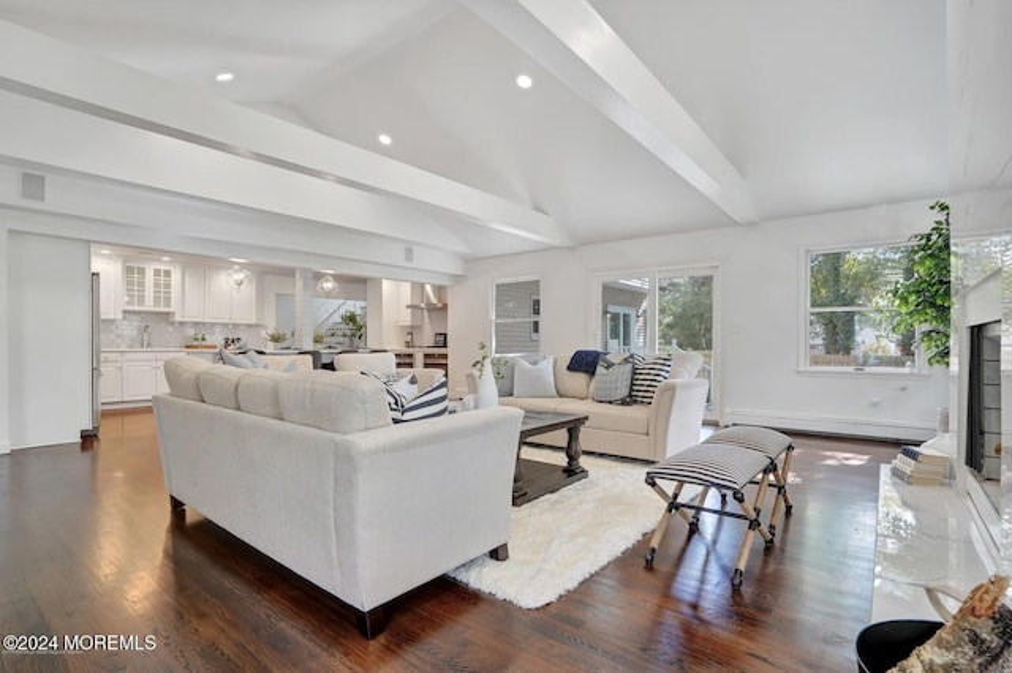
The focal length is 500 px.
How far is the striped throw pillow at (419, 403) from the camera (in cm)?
213.4
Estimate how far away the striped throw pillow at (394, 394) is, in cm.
222.1
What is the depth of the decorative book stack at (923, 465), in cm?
327.0
